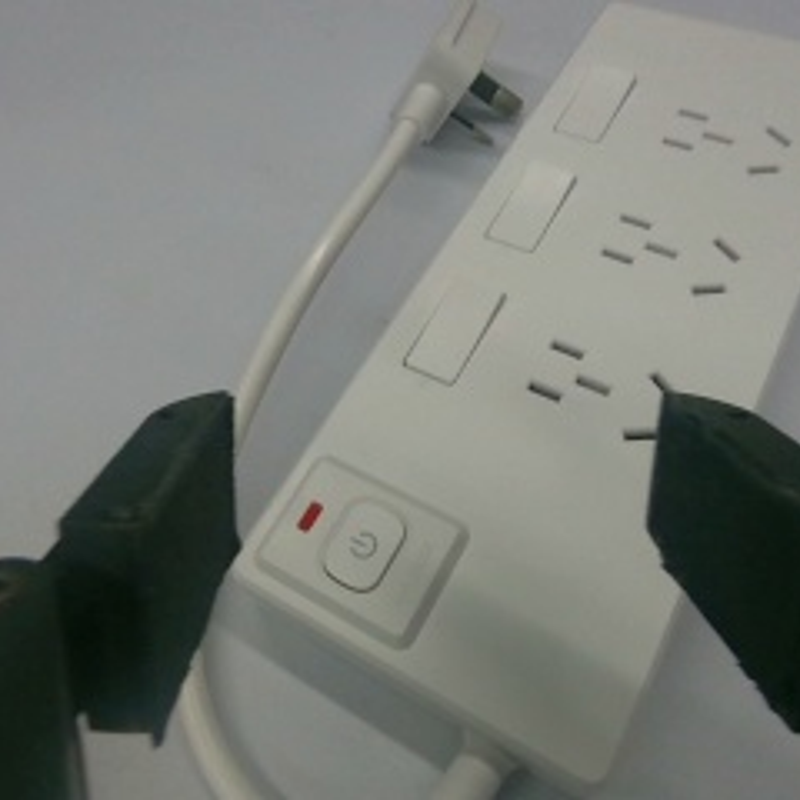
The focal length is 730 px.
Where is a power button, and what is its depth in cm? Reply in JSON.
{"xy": [368, 551], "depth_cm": 15.1}
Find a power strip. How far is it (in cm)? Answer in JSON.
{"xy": [658, 315], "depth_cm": 17.3}
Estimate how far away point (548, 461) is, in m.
0.158
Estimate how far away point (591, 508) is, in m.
0.152
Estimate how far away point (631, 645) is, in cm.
13.8
